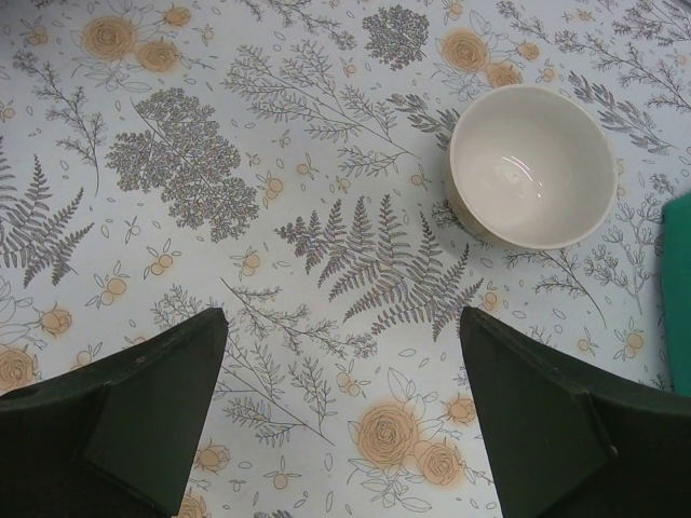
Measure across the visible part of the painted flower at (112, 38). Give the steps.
Real span ~ 3.9 cm
Edges: (83, 38), (135, 38)
Span in pixels = 135 - 83 = 52 px
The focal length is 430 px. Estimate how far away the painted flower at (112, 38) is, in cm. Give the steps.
Depth = focal length * real span / span in pixels = 430 * 3.9 / 52 = 32.2 cm
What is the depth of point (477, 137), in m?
0.320
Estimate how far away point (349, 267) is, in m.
0.309
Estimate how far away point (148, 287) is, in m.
0.292
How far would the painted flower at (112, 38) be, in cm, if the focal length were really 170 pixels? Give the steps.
Depth = focal length * real span / span in pixels = 170 * 3.9 / 52 = 12.8 cm
